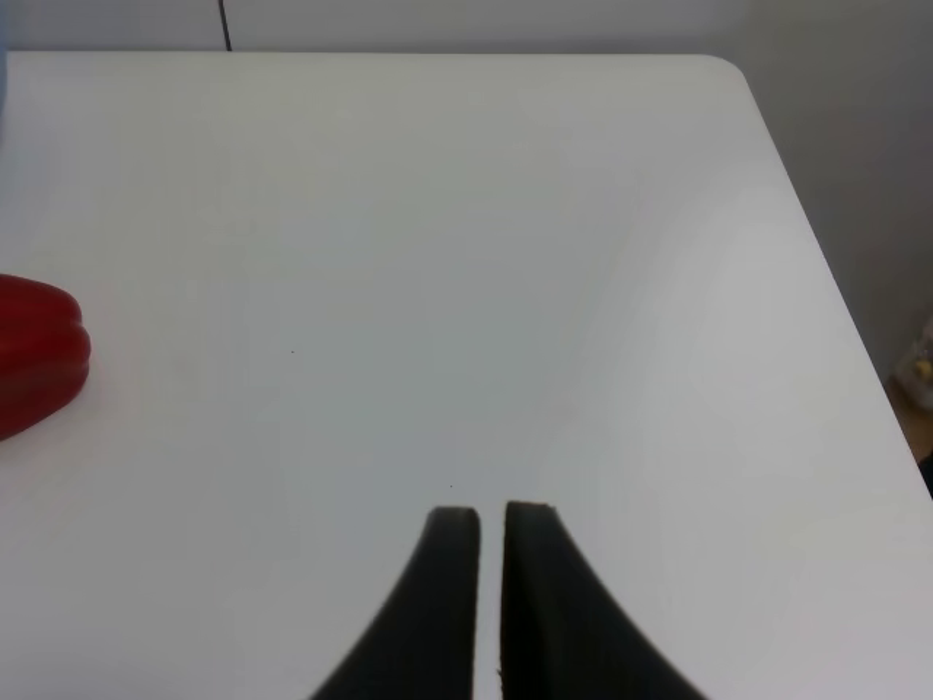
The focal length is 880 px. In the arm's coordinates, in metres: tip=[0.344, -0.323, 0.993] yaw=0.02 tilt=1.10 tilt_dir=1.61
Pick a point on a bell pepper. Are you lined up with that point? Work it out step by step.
Bell pepper: at (37, 355)
Where the gripper would land if lowered straight down: below the image
Gap right in the image ≈ -0.217 m
Gap up in the image ≈ 0.228 m
Image right, in the arm's axes = (cos(yaw), sin(yaw)) = (cos(0.02), sin(0.02)) = (1.000, 0.020)
Image up, in the arm's axes = (-sin(yaw), cos(yaw)) = (-0.020, 1.000)
Move = gap right * image right + gap up * image up = -0.217 * (1.000, 0.020) + 0.228 * (-0.020, 1.000) = (-0.222, 0.224) m
Target = tip + move = (0.344, -0.323) + (-0.222, 0.224) = (0.122, -0.099) m
Length of the move = sqrt((-0.222)^2 + 0.224^2) = 0.315 m
Lined up (within 0.02 m)? 0.315 >= 0.02, so no
